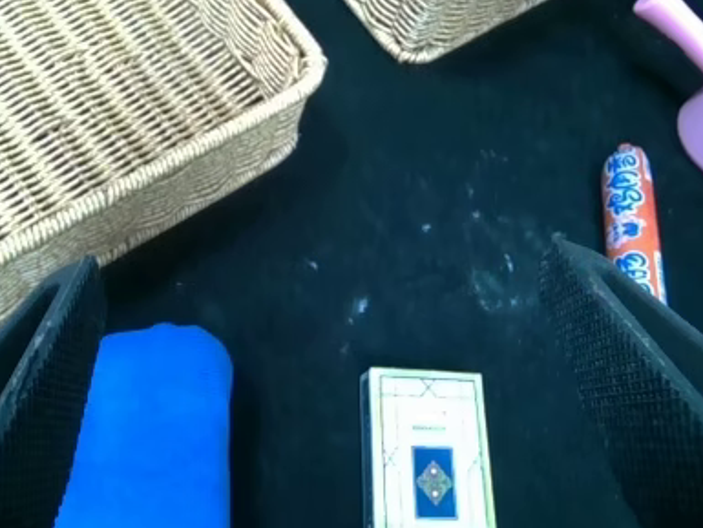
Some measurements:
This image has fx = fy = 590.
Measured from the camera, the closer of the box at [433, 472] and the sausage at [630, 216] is the box.
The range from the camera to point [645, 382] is 0.094 metres.
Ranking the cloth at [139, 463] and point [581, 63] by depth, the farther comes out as point [581, 63].
